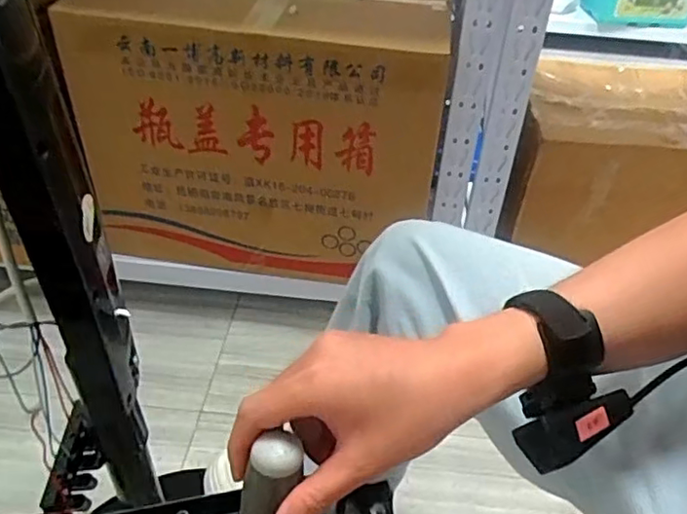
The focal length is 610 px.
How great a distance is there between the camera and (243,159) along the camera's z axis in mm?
1022

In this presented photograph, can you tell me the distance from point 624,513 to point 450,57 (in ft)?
2.122

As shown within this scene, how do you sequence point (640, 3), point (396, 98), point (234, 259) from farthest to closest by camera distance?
1. point (640, 3)
2. point (234, 259)
3. point (396, 98)

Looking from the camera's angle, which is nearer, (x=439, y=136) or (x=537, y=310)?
(x=537, y=310)

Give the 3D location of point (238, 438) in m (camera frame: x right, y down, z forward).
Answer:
(-0.055, 0.095, 0.323)

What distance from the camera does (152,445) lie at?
1.065m

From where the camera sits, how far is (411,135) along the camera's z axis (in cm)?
95.6

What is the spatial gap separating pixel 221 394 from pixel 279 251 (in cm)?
28.2

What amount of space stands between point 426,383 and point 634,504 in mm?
188

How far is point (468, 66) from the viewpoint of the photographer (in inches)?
34.05

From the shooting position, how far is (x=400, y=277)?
57.6 cm

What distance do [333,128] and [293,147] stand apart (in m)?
0.081

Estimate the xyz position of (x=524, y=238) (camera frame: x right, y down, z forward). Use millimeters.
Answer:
(323, -34, 1072)

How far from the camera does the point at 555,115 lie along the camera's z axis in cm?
103.2

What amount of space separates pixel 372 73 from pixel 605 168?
1.424 feet

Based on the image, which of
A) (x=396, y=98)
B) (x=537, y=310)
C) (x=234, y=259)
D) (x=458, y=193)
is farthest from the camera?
(x=234, y=259)

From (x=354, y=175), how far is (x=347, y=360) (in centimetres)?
71.6

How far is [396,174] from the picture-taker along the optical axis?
1.005 m

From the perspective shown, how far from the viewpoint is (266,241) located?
1.133 metres

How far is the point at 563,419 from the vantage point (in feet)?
1.147

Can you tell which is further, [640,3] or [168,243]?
[640,3]

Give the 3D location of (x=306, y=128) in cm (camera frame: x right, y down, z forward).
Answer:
(-5.8, -20.3, 95.7)

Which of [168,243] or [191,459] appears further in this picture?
[168,243]
